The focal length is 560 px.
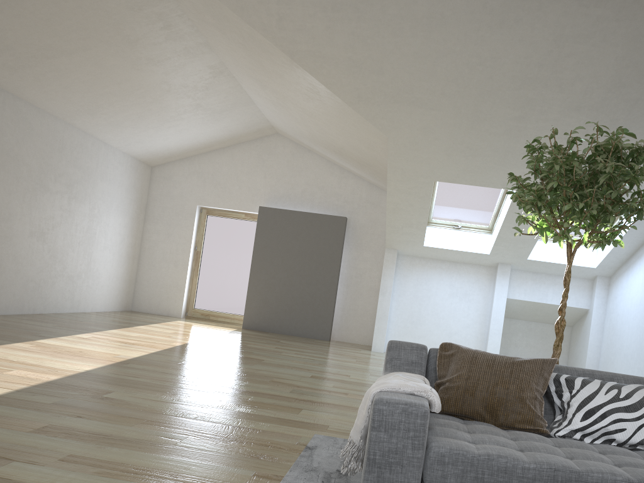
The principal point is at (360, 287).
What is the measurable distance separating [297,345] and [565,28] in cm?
554

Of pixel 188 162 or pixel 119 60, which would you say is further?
pixel 188 162

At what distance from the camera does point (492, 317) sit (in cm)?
904

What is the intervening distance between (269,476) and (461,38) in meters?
4.23

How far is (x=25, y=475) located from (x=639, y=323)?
7.43 meters

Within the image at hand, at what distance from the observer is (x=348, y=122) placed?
6.86 metres

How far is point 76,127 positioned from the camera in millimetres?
8228

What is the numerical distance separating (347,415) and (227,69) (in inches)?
216

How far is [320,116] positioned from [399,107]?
163 cm

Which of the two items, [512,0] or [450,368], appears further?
[512,0]

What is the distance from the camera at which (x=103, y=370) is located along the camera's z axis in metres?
4.52

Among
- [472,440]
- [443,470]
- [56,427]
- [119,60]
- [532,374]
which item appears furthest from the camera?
[119,60]

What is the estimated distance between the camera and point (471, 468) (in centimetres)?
193

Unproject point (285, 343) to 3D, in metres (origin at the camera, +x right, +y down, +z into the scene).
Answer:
(-1.15, 0.85, 8.62)

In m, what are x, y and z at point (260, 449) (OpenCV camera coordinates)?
(-0.54, 0.86, 2.98)

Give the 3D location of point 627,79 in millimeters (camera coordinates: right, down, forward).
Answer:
(2490, -1944, 5211)

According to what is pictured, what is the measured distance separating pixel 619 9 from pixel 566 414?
3748mm

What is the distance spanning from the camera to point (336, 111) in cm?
666

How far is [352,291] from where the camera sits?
33.7 feet

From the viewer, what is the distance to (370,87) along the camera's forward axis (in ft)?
19.2

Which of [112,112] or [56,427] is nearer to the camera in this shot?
[56,427]

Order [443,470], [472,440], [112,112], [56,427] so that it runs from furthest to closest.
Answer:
[112,112], [56,427], [472,440], [443,470]

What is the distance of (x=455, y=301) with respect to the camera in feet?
30.4
